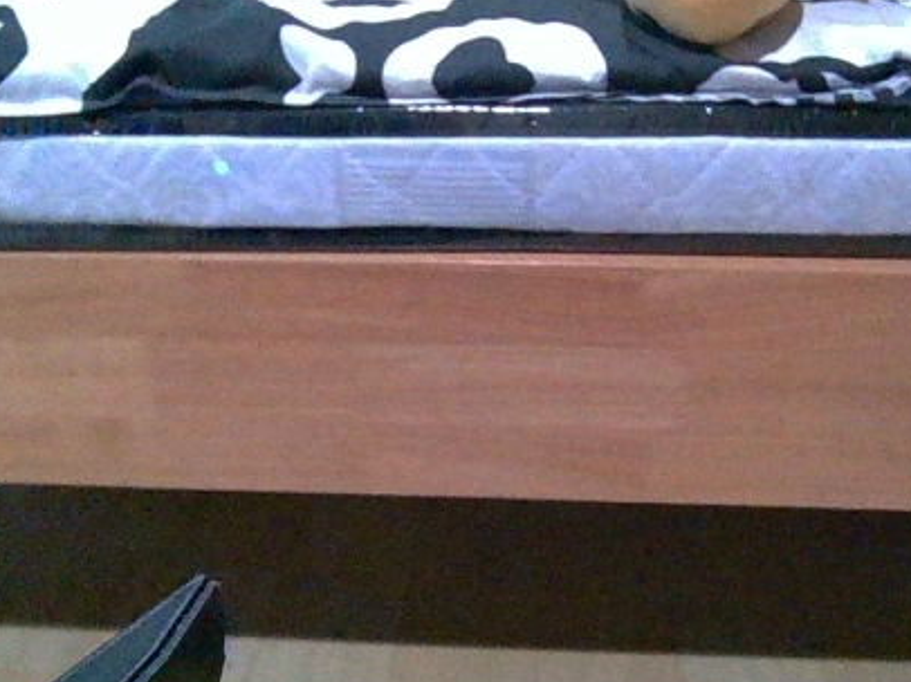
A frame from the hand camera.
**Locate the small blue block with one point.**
I can't see the small blue block here.

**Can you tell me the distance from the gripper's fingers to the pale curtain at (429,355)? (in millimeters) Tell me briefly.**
I can't answer that: there isn't a pale curtain in the photo.

